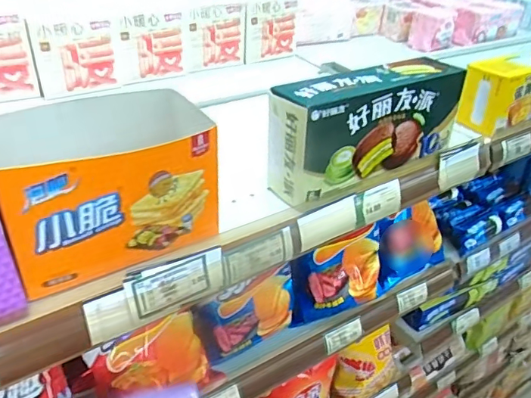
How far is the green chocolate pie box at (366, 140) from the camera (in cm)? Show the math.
Edge pixels: (267, 146), (458, 106)
Physical size ≈ 21.0 cm
Size in pixels = √((458 - 267)² + (146 - 106)²) = 195 px
Focal length ≈ 480 px
Distance = focal length · physical size / size in pixels = 480 · 21.0 / 195 = 51.7 cm
